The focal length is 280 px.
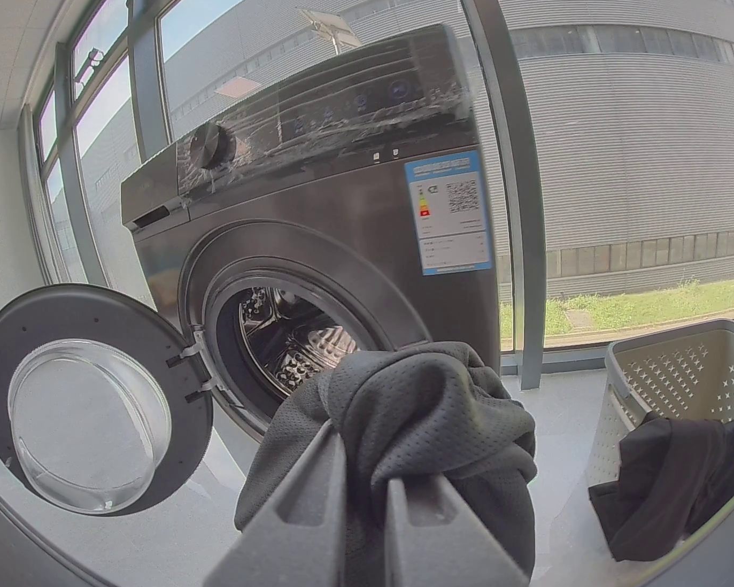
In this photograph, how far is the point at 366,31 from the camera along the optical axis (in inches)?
26.95

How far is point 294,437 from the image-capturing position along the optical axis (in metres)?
0.10

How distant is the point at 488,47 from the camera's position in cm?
51.7

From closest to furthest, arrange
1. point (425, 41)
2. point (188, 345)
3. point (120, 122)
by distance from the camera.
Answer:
point (425, 41) → point (188, 345) → point (120, 122)

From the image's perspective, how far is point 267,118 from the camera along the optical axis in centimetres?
25.2

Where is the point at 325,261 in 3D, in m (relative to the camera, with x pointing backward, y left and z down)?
(-0.307, 0.047, -0.036)

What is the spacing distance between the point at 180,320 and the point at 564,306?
1.08 m

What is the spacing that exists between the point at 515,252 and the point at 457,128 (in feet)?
2.12

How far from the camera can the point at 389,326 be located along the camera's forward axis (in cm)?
31.6

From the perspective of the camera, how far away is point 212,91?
94.9 cm

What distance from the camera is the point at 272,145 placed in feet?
0.84

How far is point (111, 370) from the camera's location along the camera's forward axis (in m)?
0.34

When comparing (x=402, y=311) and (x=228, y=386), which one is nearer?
(x=402, y=311)

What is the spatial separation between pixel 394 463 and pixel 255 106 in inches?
13.45

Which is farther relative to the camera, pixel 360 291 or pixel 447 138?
pixel 360 291

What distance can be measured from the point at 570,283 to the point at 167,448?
1.16 m

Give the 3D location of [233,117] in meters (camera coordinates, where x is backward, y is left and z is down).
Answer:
(-0.268, 0.158, -0.205)

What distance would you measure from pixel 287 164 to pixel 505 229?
2.323 ft

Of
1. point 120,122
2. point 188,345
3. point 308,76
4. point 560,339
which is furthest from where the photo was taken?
point 120,122

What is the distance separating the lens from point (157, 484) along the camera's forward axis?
1.263ft

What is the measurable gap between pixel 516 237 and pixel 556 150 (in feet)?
0.98

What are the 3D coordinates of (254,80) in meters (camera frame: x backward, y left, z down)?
(-0.874, 0.450, -0.848)

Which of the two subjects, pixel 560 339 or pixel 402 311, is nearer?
pixel 402 311
